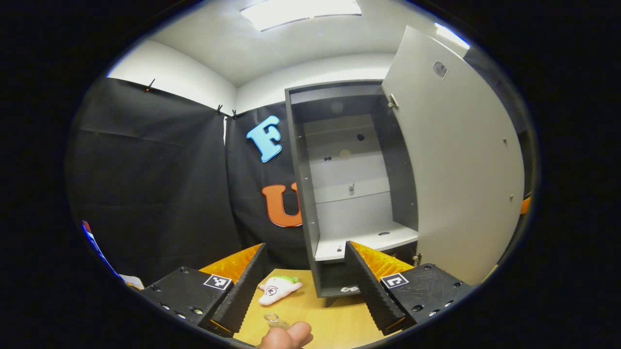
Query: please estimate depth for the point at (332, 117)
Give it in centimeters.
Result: 68.0 cm
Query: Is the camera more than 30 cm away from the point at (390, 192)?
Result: yes
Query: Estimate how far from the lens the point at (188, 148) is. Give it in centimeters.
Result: 69.7 cm
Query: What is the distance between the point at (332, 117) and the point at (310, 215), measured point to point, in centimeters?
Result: 52.0 cm
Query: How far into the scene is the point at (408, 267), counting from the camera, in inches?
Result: 3.0 in
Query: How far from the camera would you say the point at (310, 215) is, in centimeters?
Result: 44.9 cm
